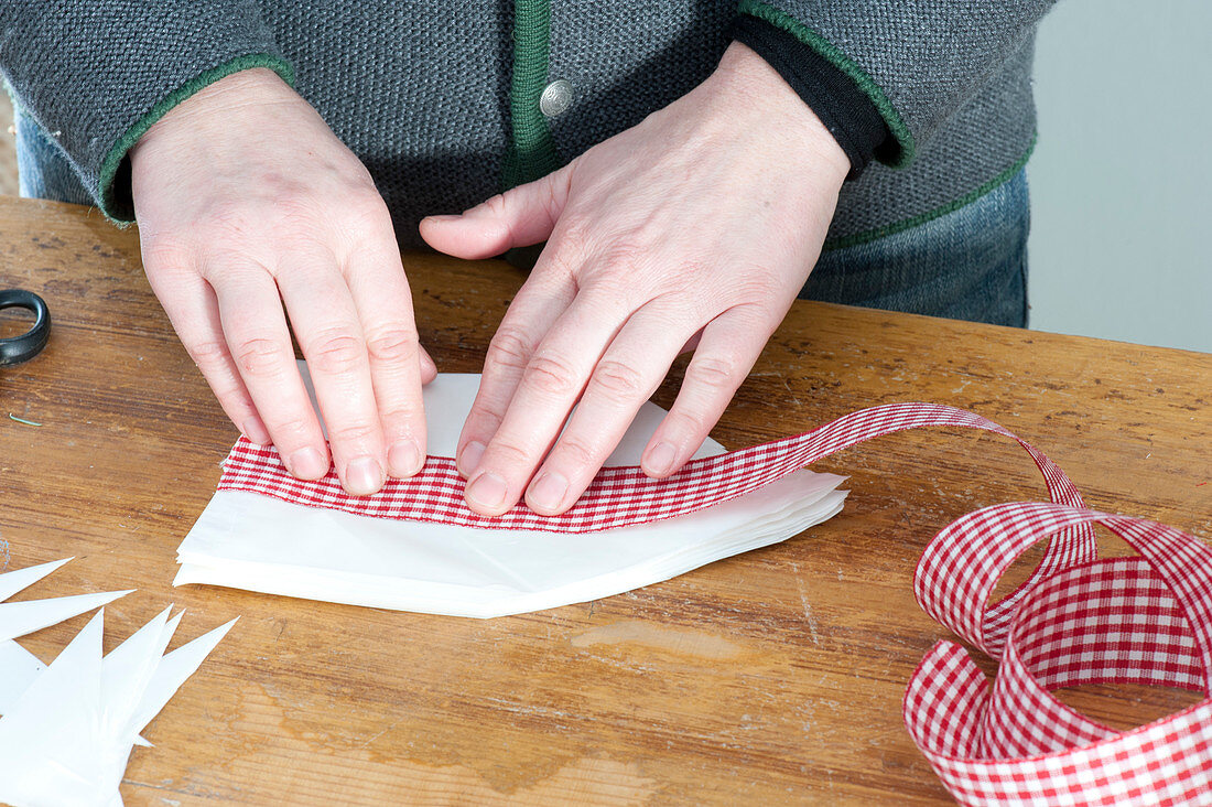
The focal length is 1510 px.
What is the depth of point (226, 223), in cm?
55.3
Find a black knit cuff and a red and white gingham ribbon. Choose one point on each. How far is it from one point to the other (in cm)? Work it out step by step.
Black knit cuff: pixel (820, 88), depth: about 58.1 cm
Red and white gingham ribbon: pixel (614, 482), depth: about 56.2 cm
Offset across the image: about 16.9 cm
Depth offset = 58.1 - 56.2 = 1.9 cm
Straight-line distance = sqrt(offset across the image^2 + depth offset^2) = sqrt(16.9^2 + 1.9^2) = 17.0 cm
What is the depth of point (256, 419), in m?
0.569
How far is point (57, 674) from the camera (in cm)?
48.6
